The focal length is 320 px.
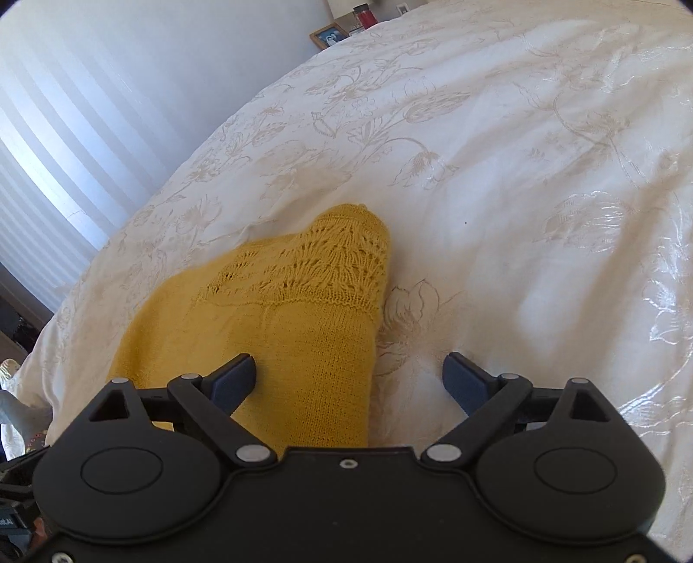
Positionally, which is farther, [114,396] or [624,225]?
[624,225]

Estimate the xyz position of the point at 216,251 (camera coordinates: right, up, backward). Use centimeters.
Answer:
(-12.9, 3.1, -29.1)

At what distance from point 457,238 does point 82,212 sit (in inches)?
55.00

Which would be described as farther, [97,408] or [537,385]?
[537,385]

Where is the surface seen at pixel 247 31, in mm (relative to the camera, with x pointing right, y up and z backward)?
(-462, 1128, -1062)

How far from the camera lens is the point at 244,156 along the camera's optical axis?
1.380 feet

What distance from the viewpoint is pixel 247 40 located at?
3.559ft

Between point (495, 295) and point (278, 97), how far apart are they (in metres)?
0.565

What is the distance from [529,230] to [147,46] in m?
1.485

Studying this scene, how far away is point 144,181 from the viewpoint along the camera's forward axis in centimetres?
107.3

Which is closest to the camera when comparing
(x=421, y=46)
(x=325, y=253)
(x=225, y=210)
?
(x=325, y=253)

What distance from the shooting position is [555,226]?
0.146 meters

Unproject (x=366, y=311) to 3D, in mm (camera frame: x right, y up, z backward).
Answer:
(7, -12, -145)

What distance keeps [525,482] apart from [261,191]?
0.326 metres

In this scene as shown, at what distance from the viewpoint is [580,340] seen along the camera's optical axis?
10.9cm

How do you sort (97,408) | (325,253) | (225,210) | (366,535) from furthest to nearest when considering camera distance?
(225,210), (325,253), (97,408), (366,535)

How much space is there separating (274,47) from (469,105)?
1.398m

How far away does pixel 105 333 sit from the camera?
35.3 cm

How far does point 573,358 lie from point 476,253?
77 millimetres

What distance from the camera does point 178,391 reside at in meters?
0.078

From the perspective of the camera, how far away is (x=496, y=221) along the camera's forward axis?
16.8cm

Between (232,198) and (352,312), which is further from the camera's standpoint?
(232,198)

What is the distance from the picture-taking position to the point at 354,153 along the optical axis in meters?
0.270
